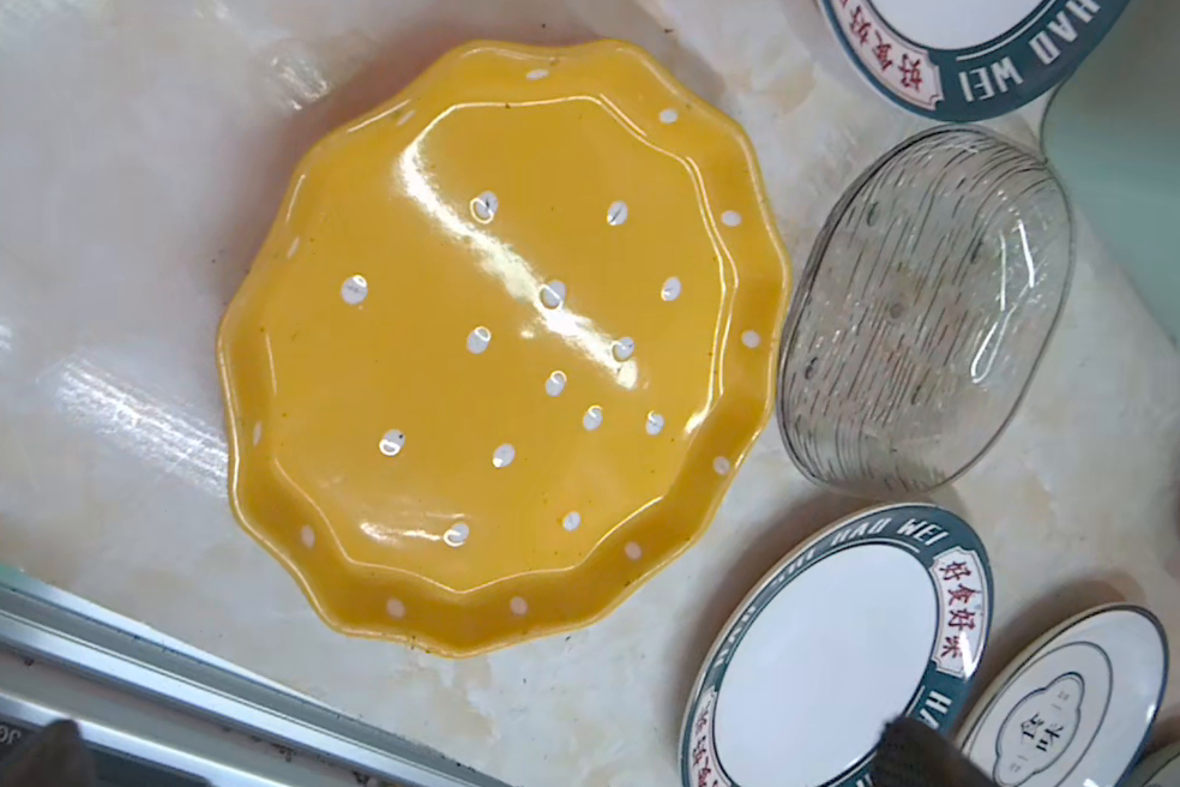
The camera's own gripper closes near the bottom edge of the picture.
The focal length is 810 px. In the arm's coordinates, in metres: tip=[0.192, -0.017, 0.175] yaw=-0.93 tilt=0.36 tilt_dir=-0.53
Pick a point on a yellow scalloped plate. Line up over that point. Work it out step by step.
Yellow scalloped plate: pixel (506, 313)
Where the gripper would land: (296, 302)
Error right in the picture ≈ 0.068 m
Error up in the picture ≈ -0.012 m
Picture right, in the arm's axes = (cos(yaw), sin(yaw)) = (cos(-0.93), sin(-0.93)) = (0.598, -0.802)
Picture up, in the arm's axes = (-sin(yaw), cos(yaw)) = (0.802, 0.598)
Move = error right · picture right + error up · picture up = 0.068 · (0.598, -0.802) + (-0.012) · (0.802, 0.598) = (0.031, -0.062) m
New position = tip + move = (0.192, -0.017) + (0.031, -0.062) = (0.223, -0.079) m
Distance to move = √(0.031² + (-0.062)²) = 0.069 m
Lined up before the move (within 0.02 m)? 0.069 ≥ 0.02, so no
